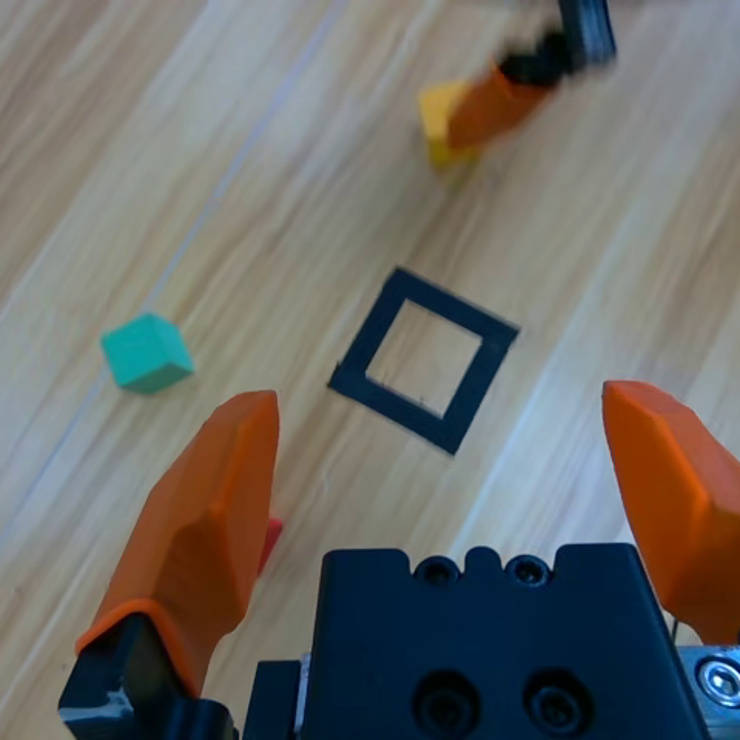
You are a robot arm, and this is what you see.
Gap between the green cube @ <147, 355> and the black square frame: 3.8 inches
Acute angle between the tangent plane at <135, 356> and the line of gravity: 88°
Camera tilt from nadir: 14°
